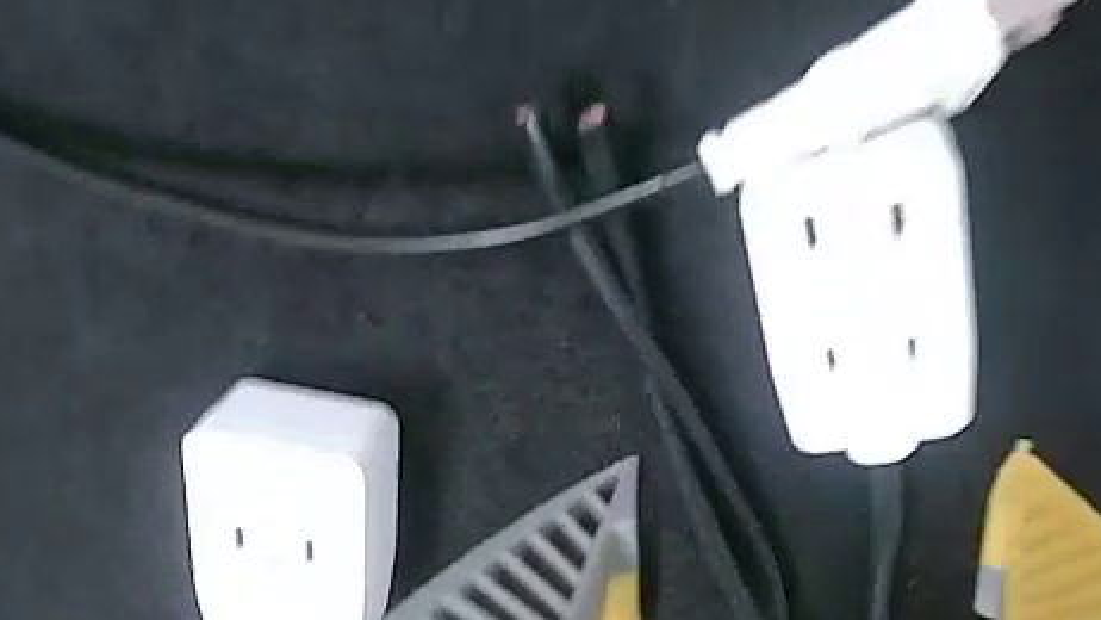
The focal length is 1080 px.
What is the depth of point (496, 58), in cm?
15.3
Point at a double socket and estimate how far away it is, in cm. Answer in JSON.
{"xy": [859, 301], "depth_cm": 15.1}
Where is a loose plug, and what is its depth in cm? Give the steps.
Location: (890, 60)
Edges: (868, 30), (929, 115)
Size in pixels = √((929 − 868)² + (115 − 30)²) = 105 px
Real size ≈ 1.4 cm
Distance = focal length × real size ÷ size in pixels = 1080 × 1.4 ÷ 105 = 14.4 cm
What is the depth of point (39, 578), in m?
0.208
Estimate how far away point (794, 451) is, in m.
0.186
